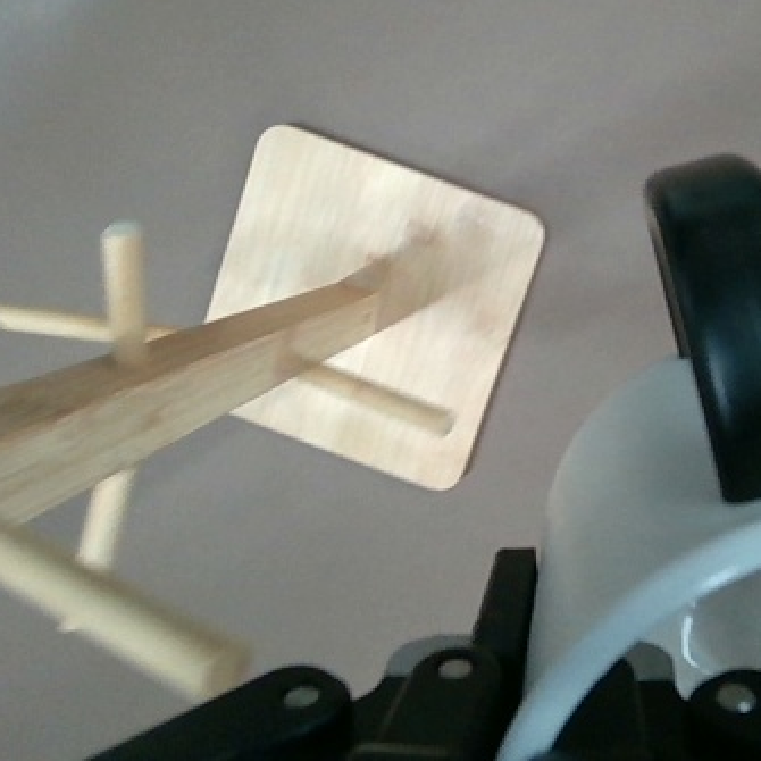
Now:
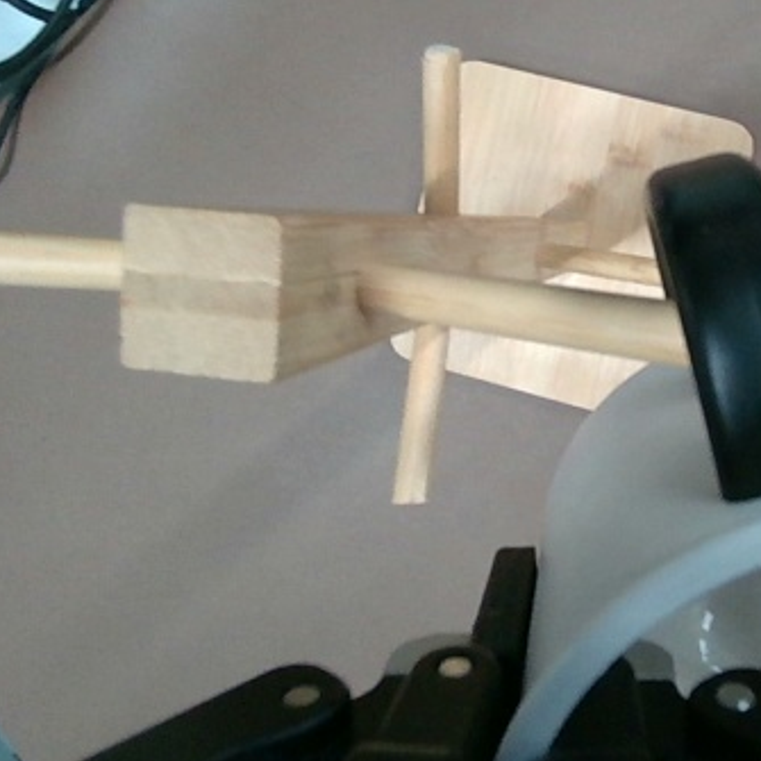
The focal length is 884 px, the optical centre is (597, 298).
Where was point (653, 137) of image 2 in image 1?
[449, 217]
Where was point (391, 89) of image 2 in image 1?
[205, 141]
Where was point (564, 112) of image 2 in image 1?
[368, 184]
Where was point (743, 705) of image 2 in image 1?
on the gripper
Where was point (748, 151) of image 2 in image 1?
[540, 240]
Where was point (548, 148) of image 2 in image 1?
[350, 218]
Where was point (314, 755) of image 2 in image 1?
on the gripper
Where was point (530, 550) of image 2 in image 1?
on the gripper
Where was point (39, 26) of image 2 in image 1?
out of view
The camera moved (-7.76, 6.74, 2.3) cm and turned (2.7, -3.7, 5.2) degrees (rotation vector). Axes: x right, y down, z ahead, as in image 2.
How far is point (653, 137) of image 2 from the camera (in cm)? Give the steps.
In image 1: (449, 217)
Lens distortion: small
Without the rotation = (449, 217) rotated by (-2.7, 3.7, -5.2) degrees = (503, 270)
Shift in x = 503 − 653 = -150 px
Pixels from centre = 503 − 597 = -94 px
Depth = (focal length × move right − pixels from centre × move ahead) / shift = (884 × (-7.76) − (-94) × 2.3) / (-150) = (-6859.84 − (-216.2)) / (-150) = -6643.64 / (-150) = 44.3 cm
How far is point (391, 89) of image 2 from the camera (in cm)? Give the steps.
In image 1: (205, 141)
Lens distortion: small
Without the rotation = (205, 141) rotated by (-2.7, 3.7, -5.2) degrees = (263, 219)
Shift in y = 219 − 89 = 130 px
Pixels from centre = 219 − 298 = -79 px
Depth = (focal length × move down − pixels from centre × move ahead) / shift = (884 × 6.74 − (-79) × 2.3) / 130 = (5958.16 − (-181.7)) / 130 = 6139.86 / 130 = 47.2 cm
